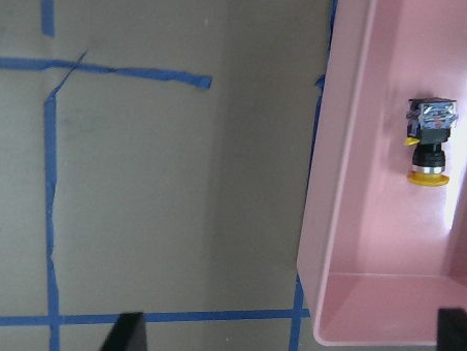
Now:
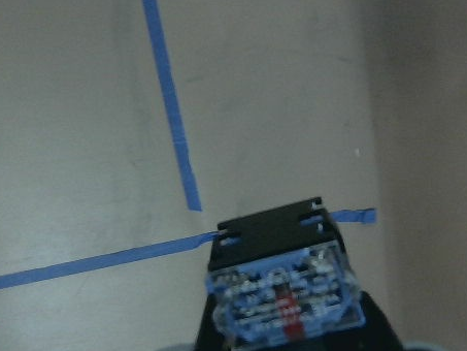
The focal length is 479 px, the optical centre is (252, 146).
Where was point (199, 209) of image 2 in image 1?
[51, 34]
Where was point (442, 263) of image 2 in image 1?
[262, 142]
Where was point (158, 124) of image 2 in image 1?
out of view
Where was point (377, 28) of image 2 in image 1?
out of view
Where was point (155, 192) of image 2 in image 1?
[13, 7]
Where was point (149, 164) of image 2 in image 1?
out of view
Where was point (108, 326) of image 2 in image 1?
out of view
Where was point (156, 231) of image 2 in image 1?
[7, 45]
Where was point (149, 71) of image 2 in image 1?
out of view
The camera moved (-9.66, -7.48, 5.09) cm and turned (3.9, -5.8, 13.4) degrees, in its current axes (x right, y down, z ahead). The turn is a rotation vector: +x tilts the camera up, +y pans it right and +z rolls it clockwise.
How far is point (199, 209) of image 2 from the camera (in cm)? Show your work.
In image 1: (51, 34)
Lens distortion: small
With the camera's turn undone = (51, 34) rotated by (-3.9, 5.8, -13.4) degrees = (92, 113)
Disparity in x = 92 - 199 = -107 px
Pixels from centre = 92 - 252 = -160 px
Depth = (focal length × move right - pixels from centre × move ahead) / disparity = (479 × (-9.66) - (-160) × 5.09) / (-107) = (-4627.14 - (-814.4)) / (-107) = -3812.74 / (-107) = 35.6 cm
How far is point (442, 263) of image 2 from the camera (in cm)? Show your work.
In image 1: (262, 142)
Lens distortion: small
With the camera's turn undone = (262, 142) rotated by (-3.9, 5.8, -13.4) degrees = (313, 167)
Disparity in x = 313 - 442 = -129 px
Pixels from centre = 313 - 252 = 61 px
Depth = (focal length × move right - pixels from centre × move ahead) / disparity = (479 × (-9.66) - 61 × 5.09) / (-129) = (-4627.14 - 310.49) / (-129) = -4937.63 / (-129) = 38.3 cm
